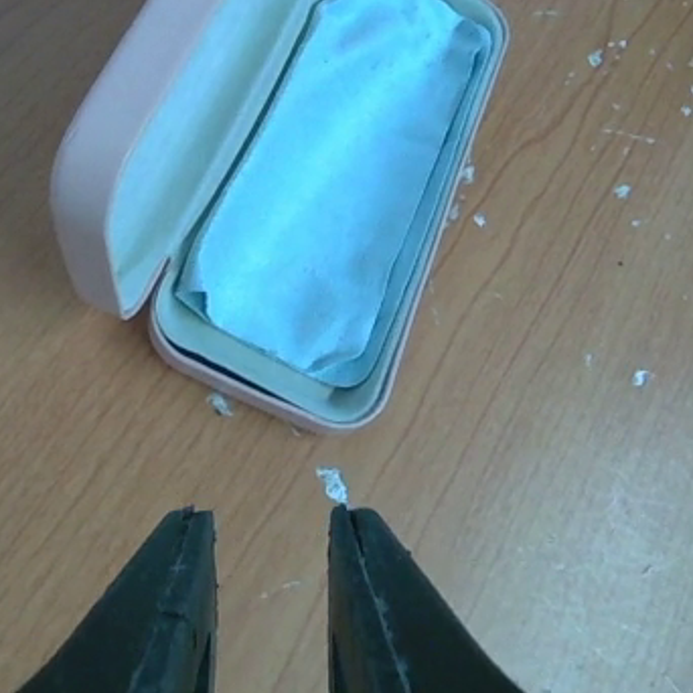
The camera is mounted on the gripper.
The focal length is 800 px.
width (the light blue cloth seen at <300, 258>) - 57 millimetres
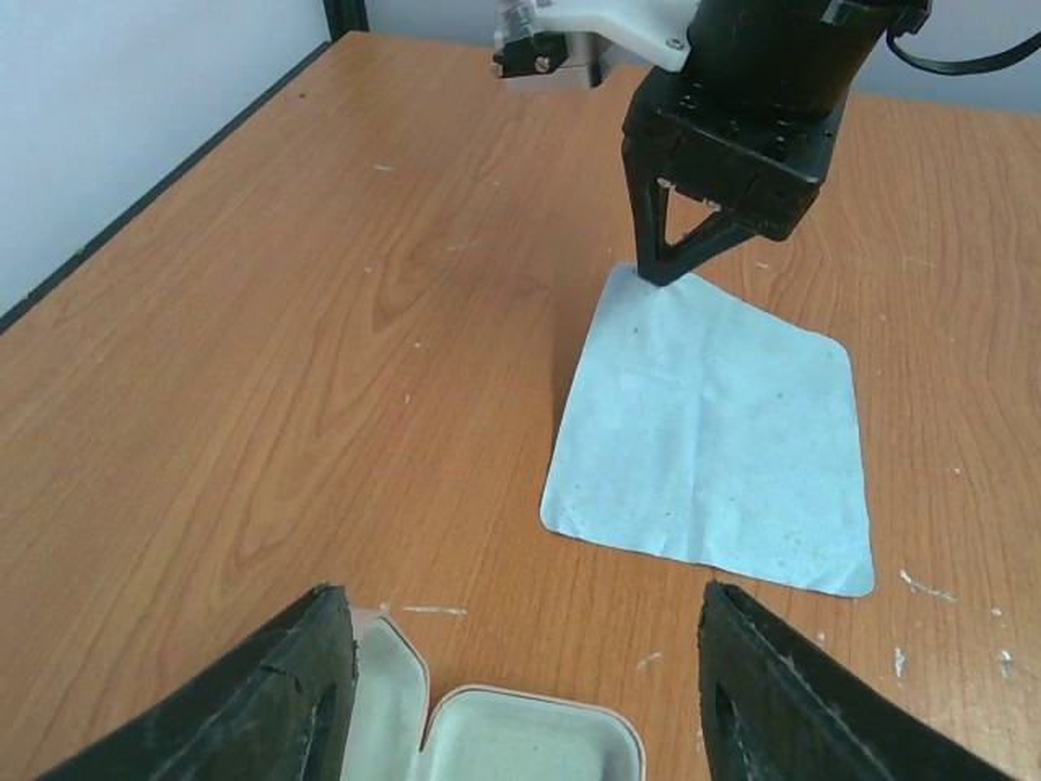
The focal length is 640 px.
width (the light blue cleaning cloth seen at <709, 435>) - 133 millimetres
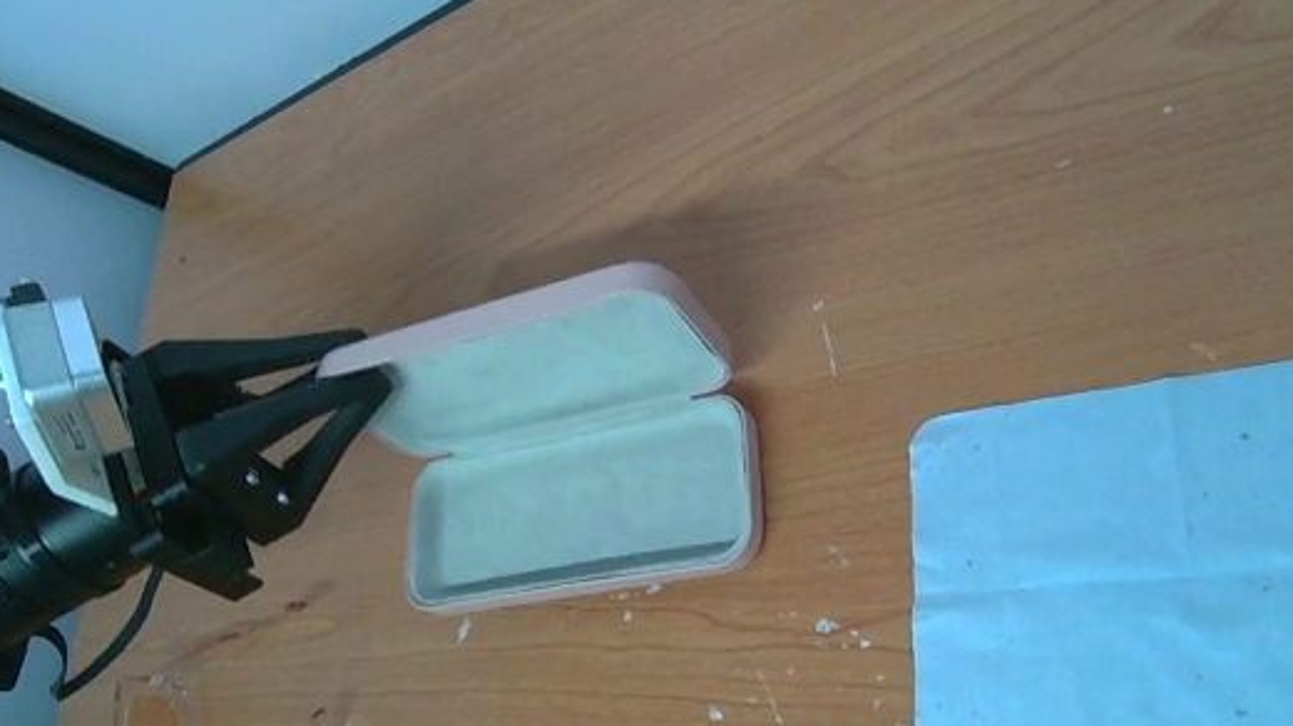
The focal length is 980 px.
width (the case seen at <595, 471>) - 125 millimetres
